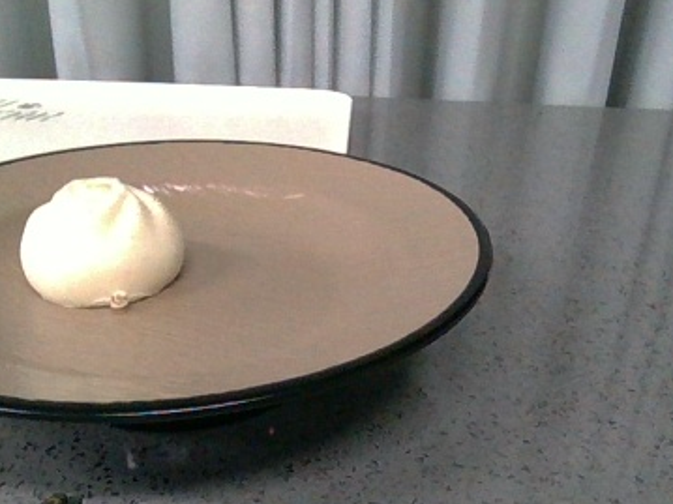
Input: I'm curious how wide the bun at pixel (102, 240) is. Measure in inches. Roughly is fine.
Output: Around 2 inches, I'd say.
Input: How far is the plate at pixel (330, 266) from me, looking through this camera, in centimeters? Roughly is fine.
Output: Looks like 29 centimeters.
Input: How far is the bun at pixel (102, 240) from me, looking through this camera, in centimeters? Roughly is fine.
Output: I'd estimate 25 centimeters.
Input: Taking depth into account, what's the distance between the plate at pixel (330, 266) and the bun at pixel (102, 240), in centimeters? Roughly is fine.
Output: Around 9 centimeters.
